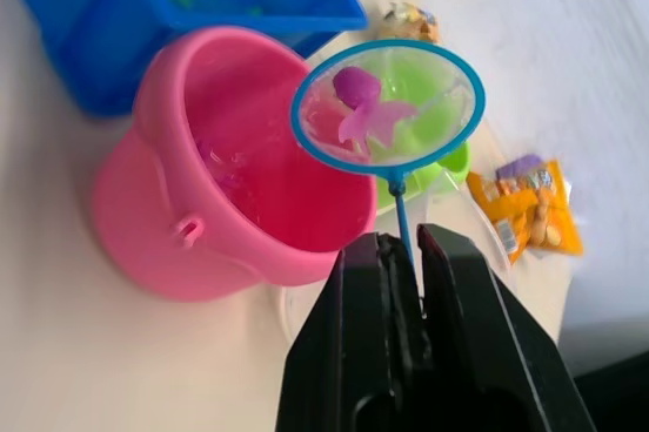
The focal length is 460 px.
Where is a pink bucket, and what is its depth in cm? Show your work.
Position in the image: (196, 233)
Endpoints: (151, 64), (279, 283)
Size in the image = sqrt((279 - 151)^2 + (283 - 64)^2) = 254 px
Real size ≈ 10.2 cm
Distance = focal length * real size / size in the image = 460 * 10.2 / 254 = 18.5 cm
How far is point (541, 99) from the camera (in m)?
0.758
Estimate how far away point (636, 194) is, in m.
0.758
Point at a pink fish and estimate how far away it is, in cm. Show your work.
Position in the image: (372, 117)
Endpoints: (340, 141), (380, 88)
Size in the image = sqrt((380 - 340)^2 + (141 - 88)^2) = 66 px
Real size ≈ 2.8 cm
Distance = focal length * real size / size in the image = 460 * 2.8 / 66 = 19.5 cm
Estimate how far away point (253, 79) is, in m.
0.231
